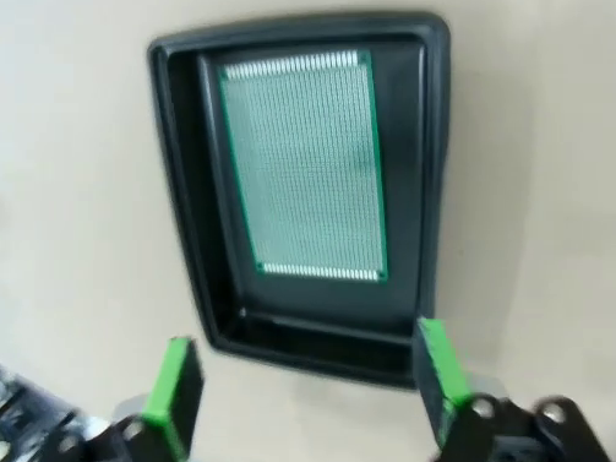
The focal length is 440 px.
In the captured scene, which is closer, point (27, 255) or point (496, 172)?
point (496, 172)

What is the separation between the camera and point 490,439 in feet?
0.277

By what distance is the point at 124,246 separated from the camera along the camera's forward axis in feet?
1.004

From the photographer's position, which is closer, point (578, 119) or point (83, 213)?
point (578, 119)

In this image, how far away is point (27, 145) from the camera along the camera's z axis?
30.3 cm

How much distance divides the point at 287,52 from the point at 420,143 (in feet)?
0.249

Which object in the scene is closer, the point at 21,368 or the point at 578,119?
the point at 578,119

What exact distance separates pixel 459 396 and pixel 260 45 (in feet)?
0.564

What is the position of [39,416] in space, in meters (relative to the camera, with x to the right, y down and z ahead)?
(-2.043, 1.388, 2.725)

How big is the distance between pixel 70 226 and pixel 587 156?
0.352 metres

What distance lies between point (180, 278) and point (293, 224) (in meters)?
0.104

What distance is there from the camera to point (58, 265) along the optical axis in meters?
0.355

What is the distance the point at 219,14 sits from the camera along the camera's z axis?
20.3cm

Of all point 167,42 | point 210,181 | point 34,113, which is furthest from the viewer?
point 34,113

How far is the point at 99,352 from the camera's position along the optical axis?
15.48 inches

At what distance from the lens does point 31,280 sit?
38.9cm

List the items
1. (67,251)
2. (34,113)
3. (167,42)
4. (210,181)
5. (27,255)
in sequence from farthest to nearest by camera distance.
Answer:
(27,255) > (67,251) > (34,113) > (210,181) > (167,42)

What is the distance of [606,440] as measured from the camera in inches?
9.11

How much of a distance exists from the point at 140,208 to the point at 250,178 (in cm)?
9.4

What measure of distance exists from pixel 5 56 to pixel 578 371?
0.458 meters

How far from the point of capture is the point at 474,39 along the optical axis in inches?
6.58

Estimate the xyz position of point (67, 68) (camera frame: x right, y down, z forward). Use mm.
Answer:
(-162, -108, 254)

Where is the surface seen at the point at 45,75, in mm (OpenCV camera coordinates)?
(-188, -110, 264)
